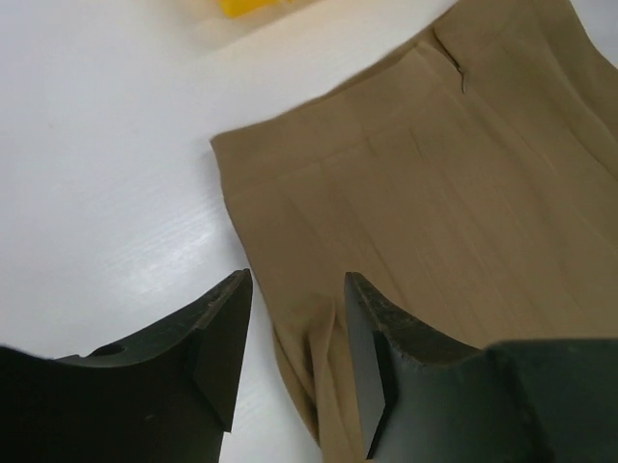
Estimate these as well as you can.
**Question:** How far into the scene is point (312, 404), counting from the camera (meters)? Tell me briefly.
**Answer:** In camera coordinates, point (312, 404) has a depth of 0.288 meters.

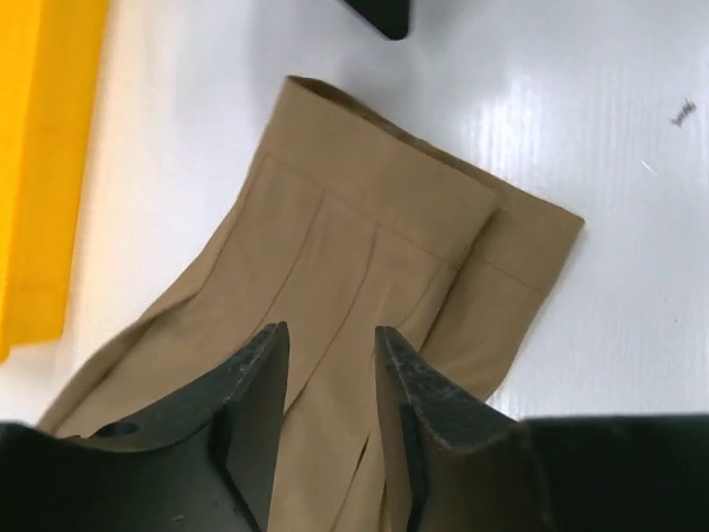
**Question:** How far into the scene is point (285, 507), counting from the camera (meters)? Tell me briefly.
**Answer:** In camera coordinates, point (285, 507) has a depth of 0.302 meters.

